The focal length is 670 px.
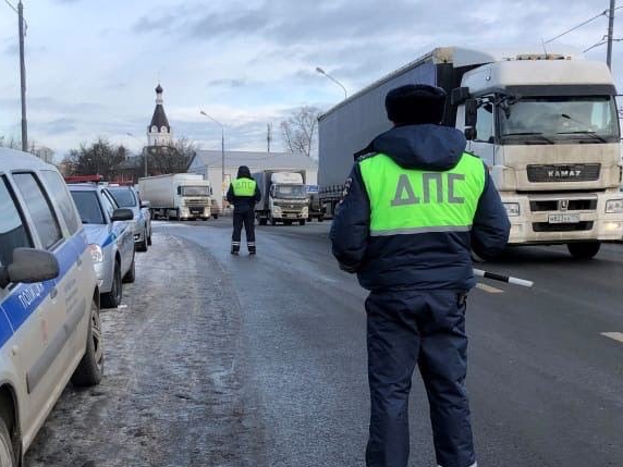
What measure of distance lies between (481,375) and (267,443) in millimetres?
2076

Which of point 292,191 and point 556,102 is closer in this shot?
point 556,102

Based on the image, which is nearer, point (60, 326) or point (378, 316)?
point (378, 316)

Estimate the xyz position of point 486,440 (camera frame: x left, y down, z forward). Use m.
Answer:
(-1.02, 1.21, 3.92)

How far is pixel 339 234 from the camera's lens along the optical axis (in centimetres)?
294

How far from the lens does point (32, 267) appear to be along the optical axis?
300 centimetres

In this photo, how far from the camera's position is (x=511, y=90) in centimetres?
1123

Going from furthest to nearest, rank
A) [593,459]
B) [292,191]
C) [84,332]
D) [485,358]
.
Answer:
[292,191] → [485,358] → [84,332] → [593,459]

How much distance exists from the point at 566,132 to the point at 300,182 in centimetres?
2366

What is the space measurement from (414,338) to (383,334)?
13cm

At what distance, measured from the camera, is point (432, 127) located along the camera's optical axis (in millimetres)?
2967

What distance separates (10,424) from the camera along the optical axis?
286cm

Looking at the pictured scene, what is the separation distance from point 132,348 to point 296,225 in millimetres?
28181

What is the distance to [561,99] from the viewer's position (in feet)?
37.6

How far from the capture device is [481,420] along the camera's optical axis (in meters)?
4.23

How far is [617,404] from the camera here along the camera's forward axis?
4.54 m

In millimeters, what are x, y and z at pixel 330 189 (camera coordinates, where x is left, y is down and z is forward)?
(-632, -1446, 22261)

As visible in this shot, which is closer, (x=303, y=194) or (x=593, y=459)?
(x=593, y=459)

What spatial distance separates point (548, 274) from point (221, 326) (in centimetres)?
598

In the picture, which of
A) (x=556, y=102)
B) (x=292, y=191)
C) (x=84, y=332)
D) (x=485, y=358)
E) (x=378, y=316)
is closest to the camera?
(x=378, y=316)

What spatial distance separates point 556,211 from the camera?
11434mm

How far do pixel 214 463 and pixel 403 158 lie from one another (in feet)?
6.36

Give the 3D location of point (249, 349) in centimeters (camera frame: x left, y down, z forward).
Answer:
(55, 104, 600)
